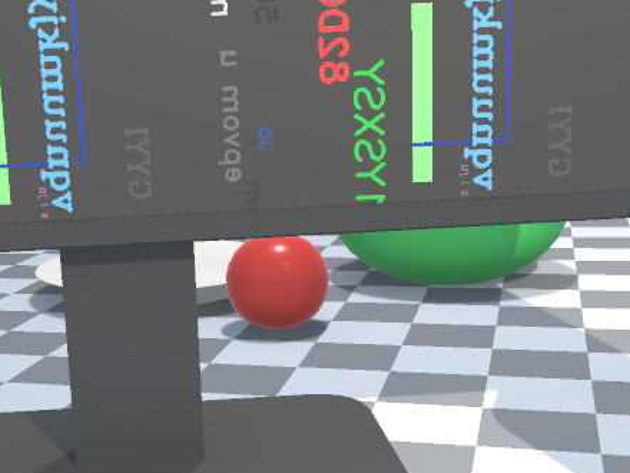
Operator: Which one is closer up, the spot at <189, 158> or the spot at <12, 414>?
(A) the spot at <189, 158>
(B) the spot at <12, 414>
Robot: (A) the spot at <189, 158>
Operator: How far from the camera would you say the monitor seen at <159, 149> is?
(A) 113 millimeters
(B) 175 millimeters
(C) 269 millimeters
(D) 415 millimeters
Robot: (D) 415 millimeters
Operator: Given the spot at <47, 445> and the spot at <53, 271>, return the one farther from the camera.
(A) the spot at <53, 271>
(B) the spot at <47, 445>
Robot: (A) the spot at <53, 271>
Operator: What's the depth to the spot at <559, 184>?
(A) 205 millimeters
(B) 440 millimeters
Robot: (B) 440 millimeters
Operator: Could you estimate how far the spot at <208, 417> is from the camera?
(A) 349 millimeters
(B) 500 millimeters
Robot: (B) 500 millimeters
